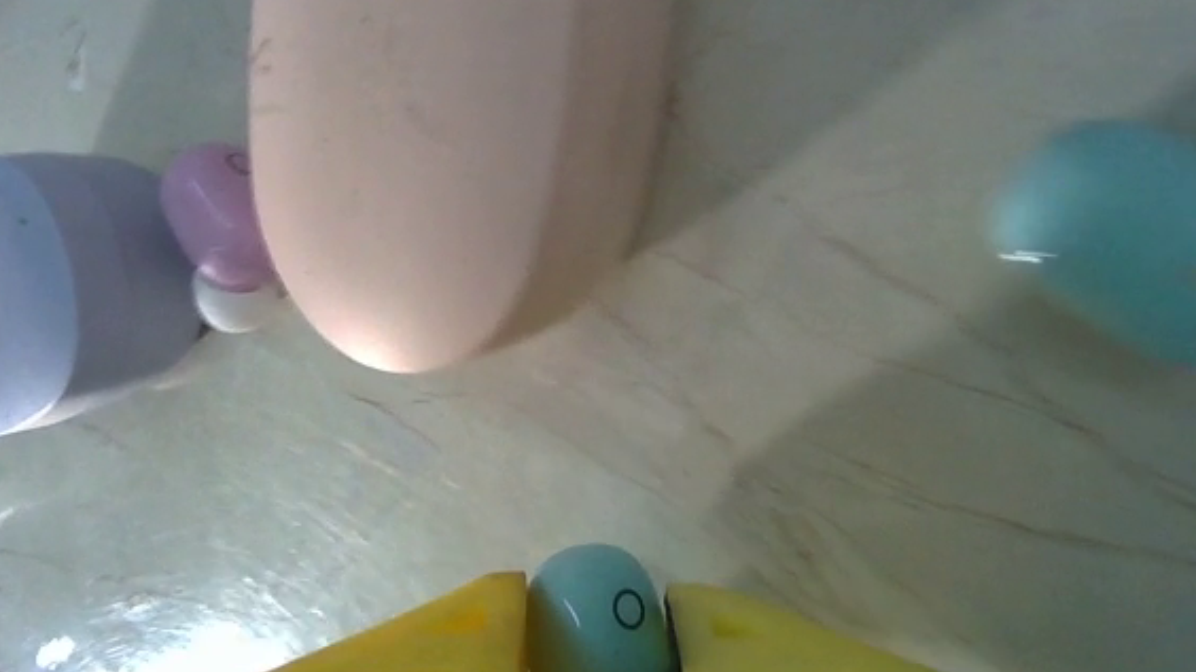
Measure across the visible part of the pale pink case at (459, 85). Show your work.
Physical size ≈ 4.3 cm
Endpoints: (251, 85), (662, 85)
Size in pixels = 662 − 251 = 411 px
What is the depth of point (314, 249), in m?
0.084
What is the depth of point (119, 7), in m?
0.139
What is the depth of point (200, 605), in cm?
15.8
